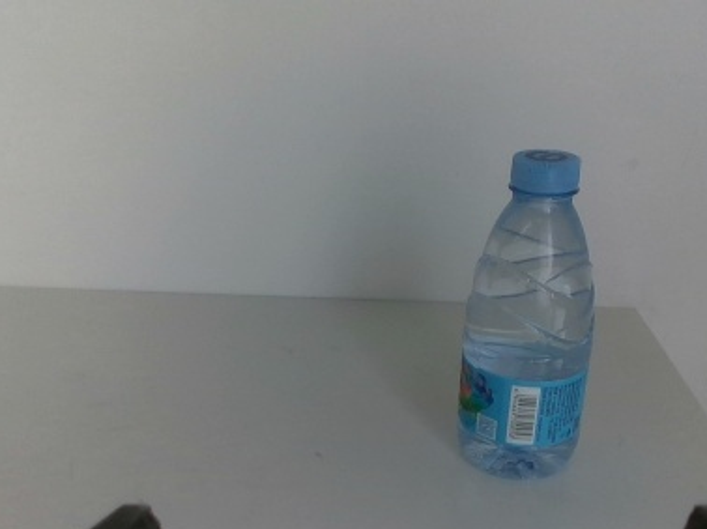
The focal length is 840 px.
Seen from the camera, the offset of the bottle located at (528, 309) from the colourful label located at (520, 414) is 0.1 cm right, 5.2 cm up and 1.8 cm back.
The answer for where the blue cap located at (545, 169) is vertically in the image relative to the bottle is up.
For horizontal centring in the image, the blue cap located at (545, 169) has to move to the left.
